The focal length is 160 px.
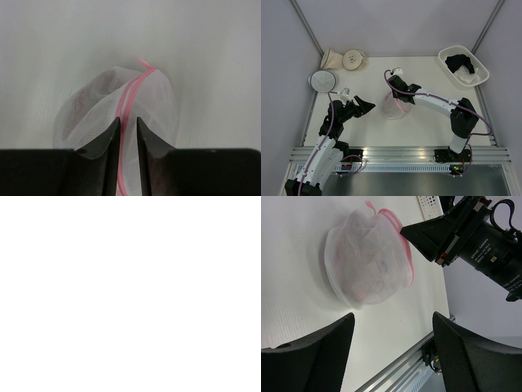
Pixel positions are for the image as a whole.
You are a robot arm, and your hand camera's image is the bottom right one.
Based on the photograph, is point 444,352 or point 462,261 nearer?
point 444,352

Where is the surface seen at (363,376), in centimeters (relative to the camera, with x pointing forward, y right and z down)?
(33.8, -6.4, 17.4)

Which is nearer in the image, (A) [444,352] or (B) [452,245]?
(A) [444,352]

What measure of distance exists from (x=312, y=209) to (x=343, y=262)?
0.387 ft

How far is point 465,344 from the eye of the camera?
0.259ft

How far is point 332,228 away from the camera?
1.014ft

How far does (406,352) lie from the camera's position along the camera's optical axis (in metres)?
0.476

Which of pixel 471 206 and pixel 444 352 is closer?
pixel 444 352

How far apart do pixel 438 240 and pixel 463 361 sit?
19.9 cm

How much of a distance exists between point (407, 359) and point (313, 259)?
368 mm

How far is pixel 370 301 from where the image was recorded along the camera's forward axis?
0.301 metres

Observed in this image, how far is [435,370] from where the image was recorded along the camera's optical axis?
1.894 ft

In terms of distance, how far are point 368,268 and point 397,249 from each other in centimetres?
5.9

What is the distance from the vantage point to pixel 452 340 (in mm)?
96

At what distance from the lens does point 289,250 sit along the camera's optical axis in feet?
0.806

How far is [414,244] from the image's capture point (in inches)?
10.50

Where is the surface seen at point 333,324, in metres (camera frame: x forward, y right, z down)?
(0.111, -0.042, 0.021)

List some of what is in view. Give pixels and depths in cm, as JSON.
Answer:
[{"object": "bag", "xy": [368, 263], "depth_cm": 26.2}, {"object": "bra", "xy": [373, 272], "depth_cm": 26.4}]
